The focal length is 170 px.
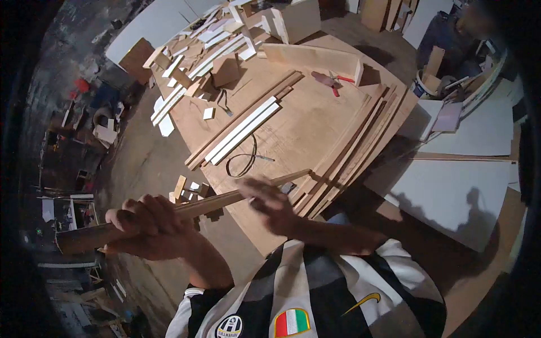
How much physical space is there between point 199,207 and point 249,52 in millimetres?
1087

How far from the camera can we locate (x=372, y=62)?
77.6cm

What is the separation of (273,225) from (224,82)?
97.1 centimetres

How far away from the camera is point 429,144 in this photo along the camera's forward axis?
108.4cm

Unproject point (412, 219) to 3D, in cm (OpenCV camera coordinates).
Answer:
(88.6, 35.1, 74.3)

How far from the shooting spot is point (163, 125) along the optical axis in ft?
3.52

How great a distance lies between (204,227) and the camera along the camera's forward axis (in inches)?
65.44

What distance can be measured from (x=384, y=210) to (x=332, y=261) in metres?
0.97

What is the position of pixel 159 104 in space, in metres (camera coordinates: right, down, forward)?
(-0.886, -0.471, 1.139)

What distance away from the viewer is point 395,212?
2.954ft

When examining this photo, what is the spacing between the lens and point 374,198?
108.5 cm

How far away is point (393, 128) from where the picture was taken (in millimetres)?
702

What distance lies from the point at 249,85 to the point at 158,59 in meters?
0.56

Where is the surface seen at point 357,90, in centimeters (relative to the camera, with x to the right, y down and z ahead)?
(47.8, -38.7, 78.4)

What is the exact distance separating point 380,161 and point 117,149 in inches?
163.54

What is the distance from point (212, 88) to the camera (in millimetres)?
1009

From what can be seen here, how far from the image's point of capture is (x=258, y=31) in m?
0.92

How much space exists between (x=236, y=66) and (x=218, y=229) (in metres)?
1.54
